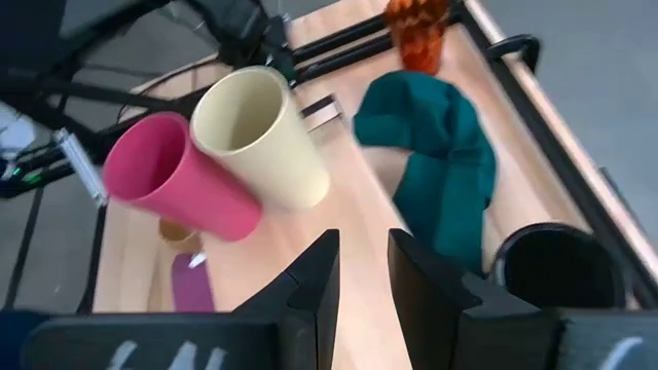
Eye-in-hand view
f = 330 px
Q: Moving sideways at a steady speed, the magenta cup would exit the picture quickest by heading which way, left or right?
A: left
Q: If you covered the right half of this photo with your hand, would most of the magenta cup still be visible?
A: yes
